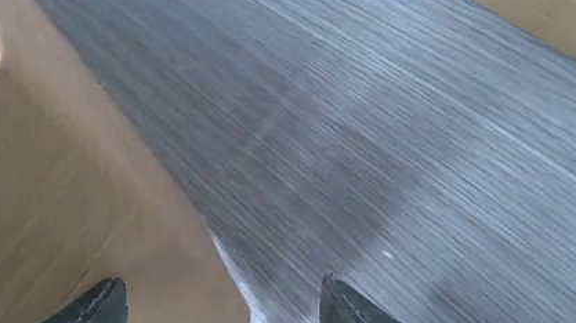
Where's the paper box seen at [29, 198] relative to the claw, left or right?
left

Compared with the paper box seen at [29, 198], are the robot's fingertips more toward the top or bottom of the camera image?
bottom

